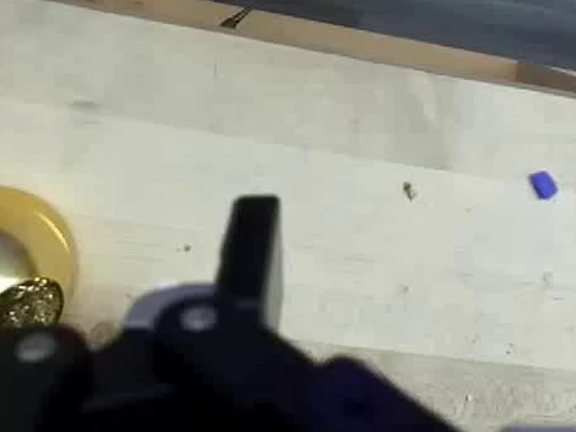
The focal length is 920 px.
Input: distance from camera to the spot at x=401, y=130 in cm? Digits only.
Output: 42
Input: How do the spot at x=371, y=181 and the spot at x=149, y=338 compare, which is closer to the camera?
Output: spot at x=149, y=338
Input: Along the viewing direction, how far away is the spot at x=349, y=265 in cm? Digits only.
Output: 43
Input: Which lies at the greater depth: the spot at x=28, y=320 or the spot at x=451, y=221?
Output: spot at x=451, y=221
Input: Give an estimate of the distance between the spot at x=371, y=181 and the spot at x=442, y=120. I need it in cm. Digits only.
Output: 4
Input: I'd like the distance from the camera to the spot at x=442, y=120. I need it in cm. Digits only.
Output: 42
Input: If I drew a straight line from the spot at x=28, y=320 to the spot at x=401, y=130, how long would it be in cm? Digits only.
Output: 18
